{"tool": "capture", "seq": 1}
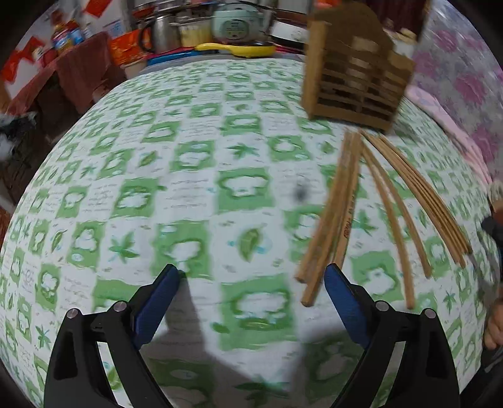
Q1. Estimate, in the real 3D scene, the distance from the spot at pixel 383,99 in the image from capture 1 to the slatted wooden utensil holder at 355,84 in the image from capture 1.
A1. 2.1 inches

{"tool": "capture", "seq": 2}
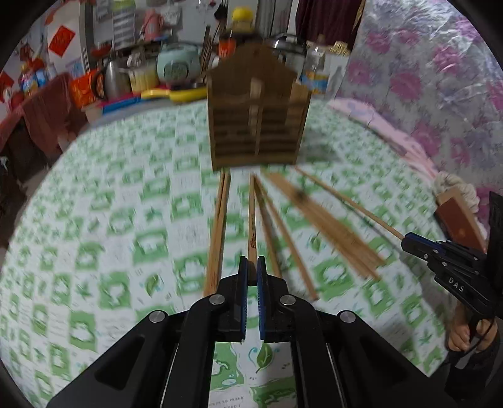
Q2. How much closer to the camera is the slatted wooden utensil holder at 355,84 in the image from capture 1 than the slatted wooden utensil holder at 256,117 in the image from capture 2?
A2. 2.6 inches

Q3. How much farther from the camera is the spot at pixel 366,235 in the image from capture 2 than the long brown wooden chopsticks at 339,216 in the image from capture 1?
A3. 3.4 inches

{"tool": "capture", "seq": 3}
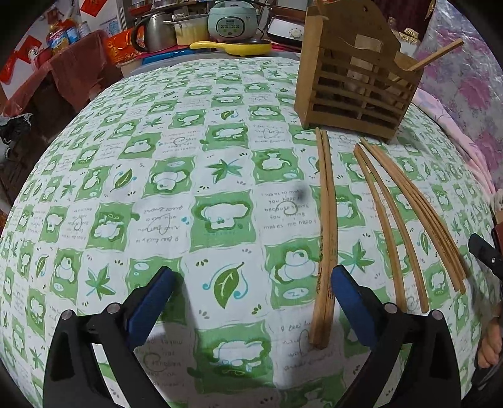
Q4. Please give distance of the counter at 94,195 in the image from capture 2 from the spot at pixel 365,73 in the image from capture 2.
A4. 34.1 inches

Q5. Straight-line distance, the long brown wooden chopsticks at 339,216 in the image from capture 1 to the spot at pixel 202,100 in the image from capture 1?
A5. 9.6 inches

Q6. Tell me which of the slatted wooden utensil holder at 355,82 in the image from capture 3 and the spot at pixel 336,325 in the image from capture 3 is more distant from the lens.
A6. the slatted wooden utensil holder at 355,82 in the image from capture 3

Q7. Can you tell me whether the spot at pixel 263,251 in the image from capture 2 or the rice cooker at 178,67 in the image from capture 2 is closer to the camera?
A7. the spot at pixel 263,251 in the image from capture 2

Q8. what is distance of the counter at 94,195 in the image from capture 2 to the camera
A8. 9.5 inches

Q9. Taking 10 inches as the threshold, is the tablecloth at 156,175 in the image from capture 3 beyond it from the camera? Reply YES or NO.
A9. NO

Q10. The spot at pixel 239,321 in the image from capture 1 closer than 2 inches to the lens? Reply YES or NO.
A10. NO

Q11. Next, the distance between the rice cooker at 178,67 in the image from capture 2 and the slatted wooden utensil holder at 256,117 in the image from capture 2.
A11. 28.6 inches

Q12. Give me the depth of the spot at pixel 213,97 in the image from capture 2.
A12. 8.3 inches

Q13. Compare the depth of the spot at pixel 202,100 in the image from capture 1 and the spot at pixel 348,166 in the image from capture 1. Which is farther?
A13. the spot at pixel 202,100 in the image from capture 1

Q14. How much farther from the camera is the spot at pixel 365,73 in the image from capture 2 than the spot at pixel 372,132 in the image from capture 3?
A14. 10.8 inches

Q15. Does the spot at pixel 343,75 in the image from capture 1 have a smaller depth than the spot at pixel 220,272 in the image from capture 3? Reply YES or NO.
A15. NO

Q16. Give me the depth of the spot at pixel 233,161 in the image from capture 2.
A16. 11.5 inches

